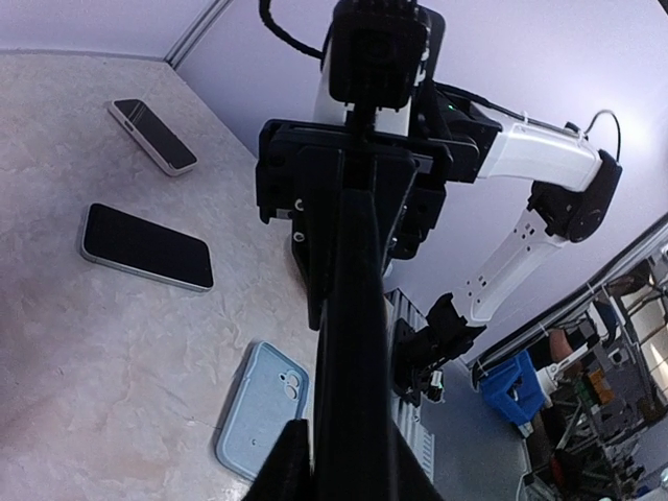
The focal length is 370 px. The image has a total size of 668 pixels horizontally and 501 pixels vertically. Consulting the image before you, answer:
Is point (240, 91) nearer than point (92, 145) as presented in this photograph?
No

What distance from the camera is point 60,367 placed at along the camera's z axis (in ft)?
0.672

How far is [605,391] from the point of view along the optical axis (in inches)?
115.49

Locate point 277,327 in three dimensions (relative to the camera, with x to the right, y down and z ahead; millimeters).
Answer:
(-69, 91, 431)

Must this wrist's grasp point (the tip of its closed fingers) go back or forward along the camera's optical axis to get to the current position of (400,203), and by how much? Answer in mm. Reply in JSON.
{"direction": "forward", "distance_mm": 64}

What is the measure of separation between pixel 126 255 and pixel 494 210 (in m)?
0.660

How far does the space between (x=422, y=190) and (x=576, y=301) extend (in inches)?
28.93

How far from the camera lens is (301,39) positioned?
2.174 feet

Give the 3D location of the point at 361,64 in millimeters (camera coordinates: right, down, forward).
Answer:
(10, -72, 130)

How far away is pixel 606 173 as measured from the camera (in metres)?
0.354

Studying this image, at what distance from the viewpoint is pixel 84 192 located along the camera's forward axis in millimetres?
315

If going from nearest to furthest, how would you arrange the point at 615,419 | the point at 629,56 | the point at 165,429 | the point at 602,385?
the point at 165,429 < the point at 629,56 < the point at 615,419 < the point at 602,385

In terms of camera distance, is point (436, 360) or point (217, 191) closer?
point (217, 191)

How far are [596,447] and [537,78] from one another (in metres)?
3.686

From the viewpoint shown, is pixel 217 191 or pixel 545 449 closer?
pixel 217 191

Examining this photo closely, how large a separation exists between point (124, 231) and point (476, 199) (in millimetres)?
630

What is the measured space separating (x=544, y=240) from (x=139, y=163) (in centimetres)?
53.8

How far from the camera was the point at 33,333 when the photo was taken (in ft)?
0.663

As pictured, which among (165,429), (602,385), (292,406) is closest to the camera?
(165,429)

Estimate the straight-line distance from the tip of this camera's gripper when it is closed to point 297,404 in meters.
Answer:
0.296

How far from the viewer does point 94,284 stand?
27.2cm

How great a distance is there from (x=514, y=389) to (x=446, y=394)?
0.287 m

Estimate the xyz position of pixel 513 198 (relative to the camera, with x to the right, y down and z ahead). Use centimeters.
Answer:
(36.1, -10.7, 68.7)

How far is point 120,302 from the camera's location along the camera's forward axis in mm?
284

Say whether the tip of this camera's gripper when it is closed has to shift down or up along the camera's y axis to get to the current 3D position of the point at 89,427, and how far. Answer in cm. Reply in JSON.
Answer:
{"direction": "down", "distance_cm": 7.2}

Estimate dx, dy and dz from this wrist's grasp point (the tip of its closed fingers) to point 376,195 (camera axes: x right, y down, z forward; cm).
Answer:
(1.6, -7.5, 6.3)

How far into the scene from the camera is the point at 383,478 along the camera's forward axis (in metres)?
0.047
